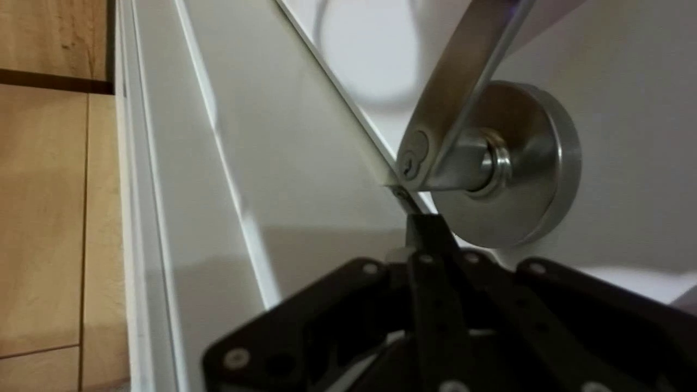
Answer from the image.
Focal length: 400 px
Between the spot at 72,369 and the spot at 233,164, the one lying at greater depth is the spot at 72,369.
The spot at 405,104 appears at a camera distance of 295 millimeters.
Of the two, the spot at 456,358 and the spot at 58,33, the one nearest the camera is the spot at 456,358.
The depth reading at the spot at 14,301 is 552 millimeters.
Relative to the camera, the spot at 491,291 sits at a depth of 103 millimeters.
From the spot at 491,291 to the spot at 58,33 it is 1156 millimeters.
